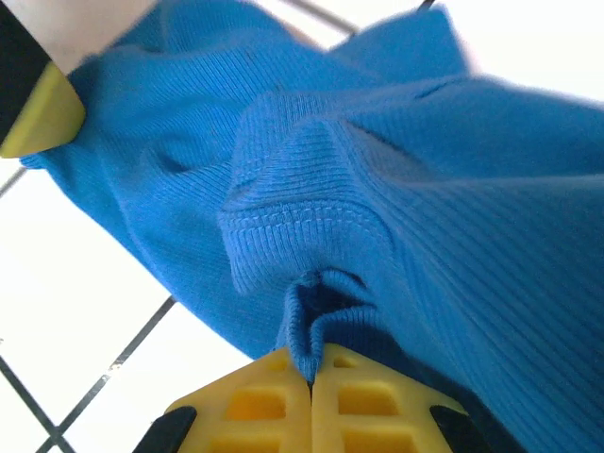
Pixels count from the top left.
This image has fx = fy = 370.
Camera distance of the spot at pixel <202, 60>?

13.6 cm

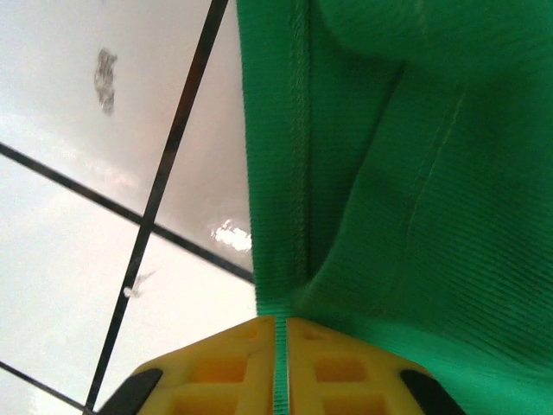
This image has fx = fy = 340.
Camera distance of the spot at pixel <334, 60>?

8.1 cm

